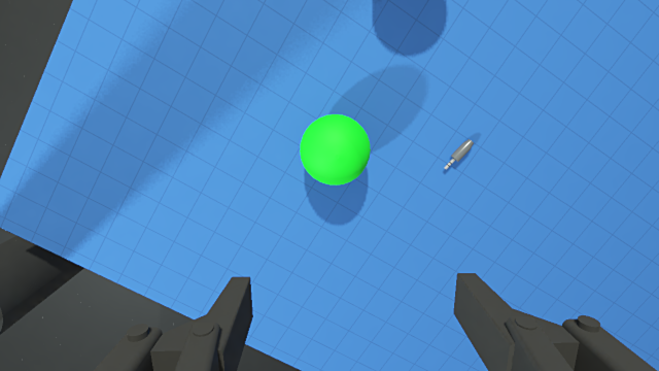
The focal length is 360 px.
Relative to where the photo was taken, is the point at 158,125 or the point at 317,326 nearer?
the point at 158,125

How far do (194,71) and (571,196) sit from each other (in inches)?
16.63

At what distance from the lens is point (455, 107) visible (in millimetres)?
371

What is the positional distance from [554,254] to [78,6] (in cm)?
55.6

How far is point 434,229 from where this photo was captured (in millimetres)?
406

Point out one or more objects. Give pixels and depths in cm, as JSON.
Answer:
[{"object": "ball", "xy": [335, 149], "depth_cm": 31.1}, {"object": "plug", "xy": [460, 153], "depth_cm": 37.4}]

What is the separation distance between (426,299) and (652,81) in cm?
32.9

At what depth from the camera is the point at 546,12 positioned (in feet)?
1.152

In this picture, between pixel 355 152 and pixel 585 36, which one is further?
pixel 585 36

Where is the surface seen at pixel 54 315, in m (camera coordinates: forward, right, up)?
(1.236, -0.940, -0.444)

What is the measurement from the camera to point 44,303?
48.12 inches

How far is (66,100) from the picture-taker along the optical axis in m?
0.354

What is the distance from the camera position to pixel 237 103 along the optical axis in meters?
0.361

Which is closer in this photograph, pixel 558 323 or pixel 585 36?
pixel 585 36

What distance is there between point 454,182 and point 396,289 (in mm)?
140

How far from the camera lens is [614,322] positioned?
1.473 feet

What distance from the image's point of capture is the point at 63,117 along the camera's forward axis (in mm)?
358

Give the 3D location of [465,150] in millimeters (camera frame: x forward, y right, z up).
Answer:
(373, 141, 36)
